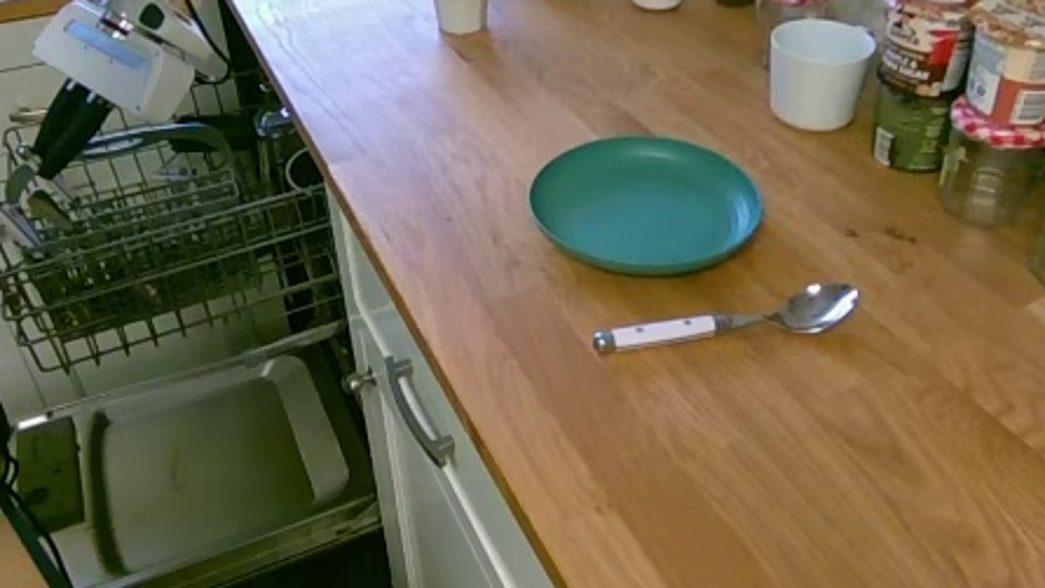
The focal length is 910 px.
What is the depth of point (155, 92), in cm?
89.6
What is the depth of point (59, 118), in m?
0.94
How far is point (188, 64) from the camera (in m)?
0.93
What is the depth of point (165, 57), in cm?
89.8
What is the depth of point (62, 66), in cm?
95.2
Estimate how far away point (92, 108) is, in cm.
92.7
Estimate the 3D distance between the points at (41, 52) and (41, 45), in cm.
0.9
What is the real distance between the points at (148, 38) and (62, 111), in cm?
13.1
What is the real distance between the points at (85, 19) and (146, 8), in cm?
10.6
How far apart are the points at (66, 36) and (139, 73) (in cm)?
13.2
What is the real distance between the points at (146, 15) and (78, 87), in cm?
11.5
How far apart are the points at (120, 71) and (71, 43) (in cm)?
9.2
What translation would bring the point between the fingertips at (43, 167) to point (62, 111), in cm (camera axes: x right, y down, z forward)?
1.8, -5.8, 0.2
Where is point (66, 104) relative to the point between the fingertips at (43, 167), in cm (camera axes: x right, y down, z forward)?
2.2, -6.5, 0.3
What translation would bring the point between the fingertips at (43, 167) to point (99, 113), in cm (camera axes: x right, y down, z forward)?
5.8, -5.5, 0.0
